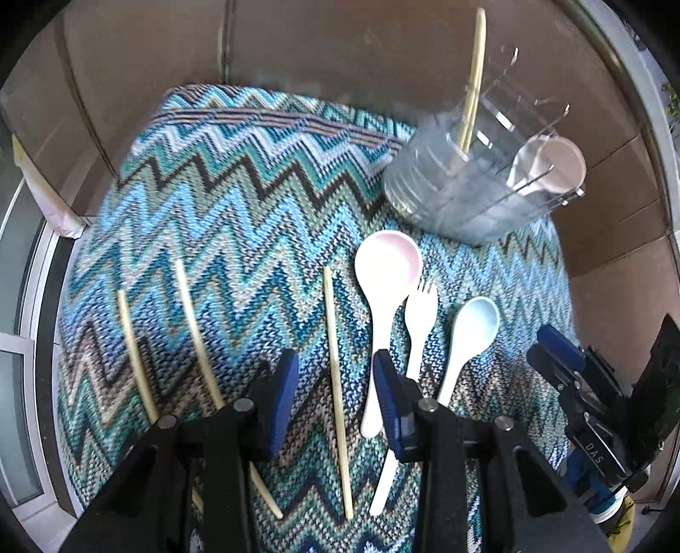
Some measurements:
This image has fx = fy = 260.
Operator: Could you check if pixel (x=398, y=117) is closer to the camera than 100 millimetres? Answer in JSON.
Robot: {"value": false}
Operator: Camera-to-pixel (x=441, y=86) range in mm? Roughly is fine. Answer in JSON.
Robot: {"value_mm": 217}
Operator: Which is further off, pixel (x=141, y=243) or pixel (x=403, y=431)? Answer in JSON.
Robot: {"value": "pixel (x=141, y=243)"}
